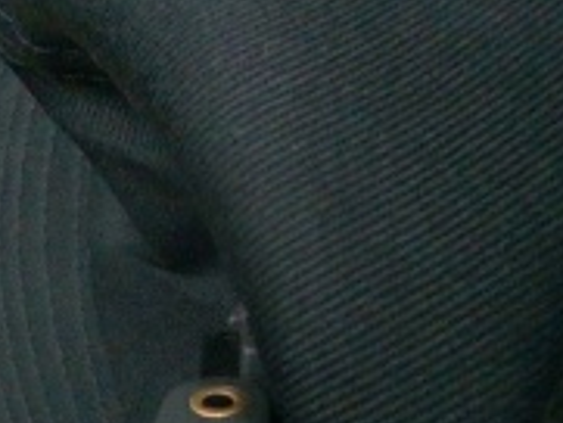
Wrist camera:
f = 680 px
### I want to know how far pixel column 349, row 325 is from the camera.
65 mm

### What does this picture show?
A dim close-up of dark fabric with diagonal ribbing, beside a section with curved stitched lines and a tab with a brass-coloured eyelet.

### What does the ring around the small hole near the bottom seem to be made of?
It seems to be made of brass-coloured metal.

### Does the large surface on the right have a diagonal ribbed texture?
Yes, it does.

